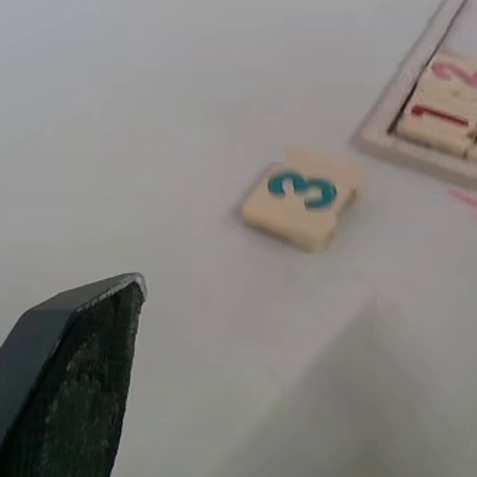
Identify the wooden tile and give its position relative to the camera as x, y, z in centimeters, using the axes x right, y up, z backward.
(0.4, 0.8, -16.8)
